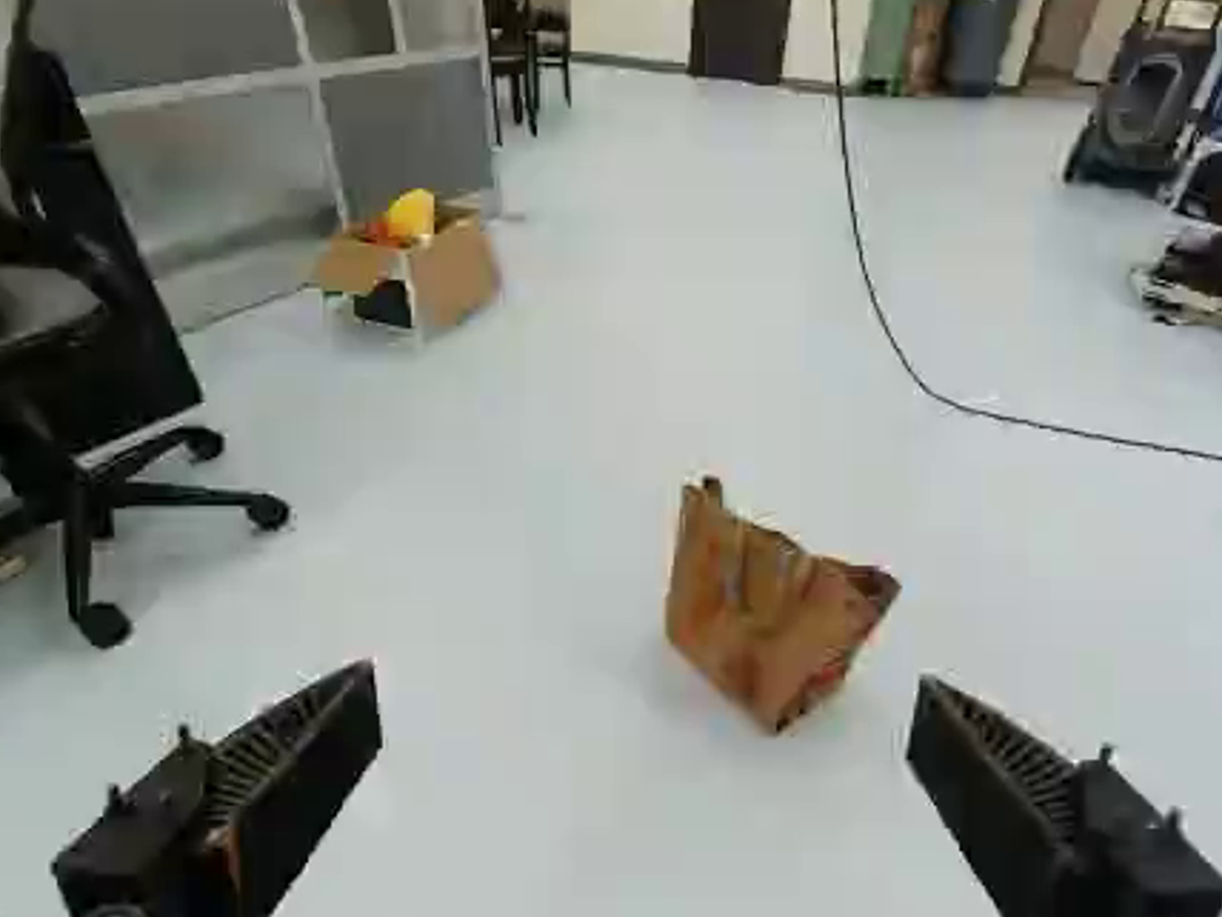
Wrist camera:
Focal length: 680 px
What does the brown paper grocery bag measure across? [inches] 12.9
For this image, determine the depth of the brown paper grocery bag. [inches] 41.5
